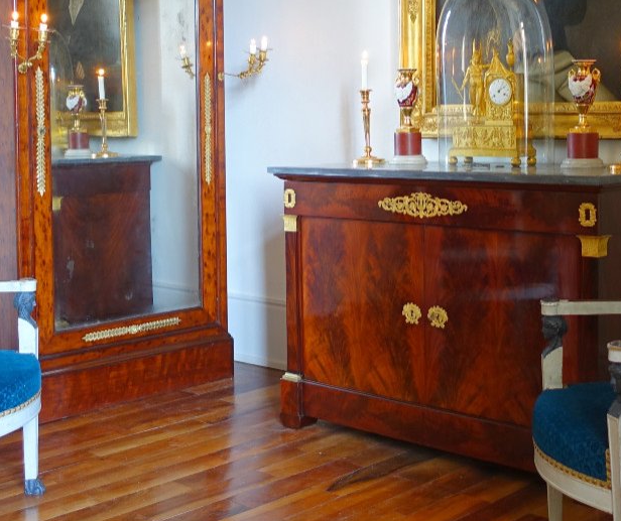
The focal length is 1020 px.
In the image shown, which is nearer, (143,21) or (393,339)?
(393,339)

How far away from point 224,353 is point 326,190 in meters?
1.26

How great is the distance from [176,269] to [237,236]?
2.13 ft

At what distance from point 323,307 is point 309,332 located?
0.12 metres

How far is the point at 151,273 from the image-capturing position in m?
4.38

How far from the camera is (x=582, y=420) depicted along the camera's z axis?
2.37 meters

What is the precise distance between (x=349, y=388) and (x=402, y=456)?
31 cm

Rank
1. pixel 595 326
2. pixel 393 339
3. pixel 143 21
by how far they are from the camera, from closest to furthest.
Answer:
pixel 595 326 → pixel 393 339 → pixel 143 21

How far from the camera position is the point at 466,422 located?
3.37 metres

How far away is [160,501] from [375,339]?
92 centimetres

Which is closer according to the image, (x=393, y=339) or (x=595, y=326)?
(x=595, y=326)

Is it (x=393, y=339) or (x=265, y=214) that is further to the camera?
(x=265, y=214)

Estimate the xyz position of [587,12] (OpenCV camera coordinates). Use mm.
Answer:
(990, -886, 3585)

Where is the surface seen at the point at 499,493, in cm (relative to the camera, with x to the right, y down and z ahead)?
(58, 71, 321)

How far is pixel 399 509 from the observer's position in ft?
10.2

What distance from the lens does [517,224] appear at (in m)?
3.16

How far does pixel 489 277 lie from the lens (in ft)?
10.7

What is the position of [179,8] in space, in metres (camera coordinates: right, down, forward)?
(-0.56, -1.08, 4.34)

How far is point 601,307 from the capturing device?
2.66 meters

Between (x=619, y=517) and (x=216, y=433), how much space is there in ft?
6.33

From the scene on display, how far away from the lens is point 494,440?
3304 millimetres

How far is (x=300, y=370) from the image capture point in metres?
3.88

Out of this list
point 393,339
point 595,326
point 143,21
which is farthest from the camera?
point 143,21
